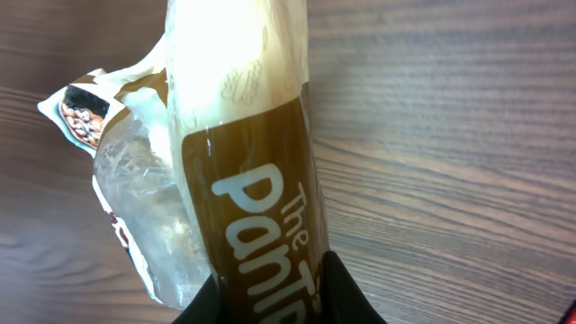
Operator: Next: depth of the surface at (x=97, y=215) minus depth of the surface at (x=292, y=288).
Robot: 22.3 centimeters.
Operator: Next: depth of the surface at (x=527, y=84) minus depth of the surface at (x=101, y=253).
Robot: -8.5 centimeters.
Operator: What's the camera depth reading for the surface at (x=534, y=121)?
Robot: 20.5 centimeters.
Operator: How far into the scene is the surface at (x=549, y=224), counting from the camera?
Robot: 20.5 centimeters.
